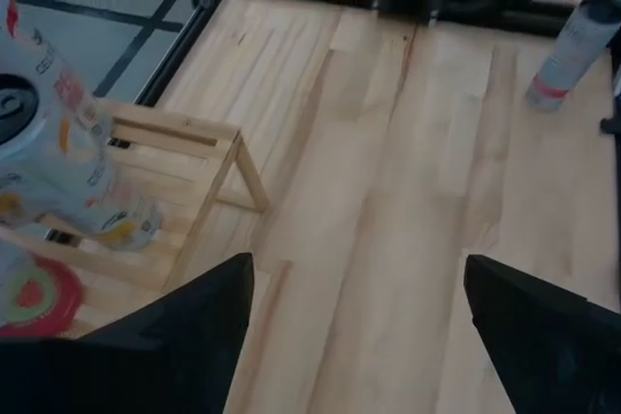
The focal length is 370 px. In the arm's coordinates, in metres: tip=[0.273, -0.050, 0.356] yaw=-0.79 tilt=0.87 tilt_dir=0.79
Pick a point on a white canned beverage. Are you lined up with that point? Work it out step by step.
White canned beverage: at (6, 47)
Spot straight below the gripper: (344, 385)
Offset right in the image ≈ -0.248 m
Offset up in the image ≈ 0.197 m
Image right, in the arm's axes = (cos(yaw), sin(yaw)) = (cos(-0.79), sin(-0.79)) = (0.704, -0.710)
Image up, in the arm's axes = (-sin(yaw), cos(yaw)) = (0.710, 0.704)
Move = offset right · image right + offset up · image up = -0.248 · (0.704, -0.710) + 0.197 · (0.710, 0.704) = (-0.035, 0.315) m
Goal = tip + move = (0.273, -0.050) + (-0.035, 0.315) = (0.238, 0.265) m
Distance to move = √((-0.035)² + 0.315²) = 0.317 m
Lined up (within 0.02 m)? 0.317 ≥ 0.02, so no
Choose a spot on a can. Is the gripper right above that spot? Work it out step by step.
Can: at (24, 142)
Spot straight below the gripper: (344, 385)
Offset right in the image ≈ -0.179 m
Offset up in the image ≈ 0.093 m
Image right, in the arm's axes = (cos(yaw), sin(yaw)) = (cos(-0.79), sin(-0.79)) = (0.704, -0.710)
Image up, in the arm's axes = (-sin(yaw), cos(yaw)) = (0.710, 0.704)
Move = offset right · image right + offset up · image up = -0.179 · (0.704, -0.710) + 0.093 · (0.710, 0.704) = (-0.060, 0.193) m
Goal = tip + move = (0.273, -0.050) + (-0.060, 0.193) = (0.213, 0.143) m
Distance to move = √((-0.060)² + 0.193²) = 0.202 m
Lined up (within 0.02 m)? 0.202 ≥ 0.02, so no
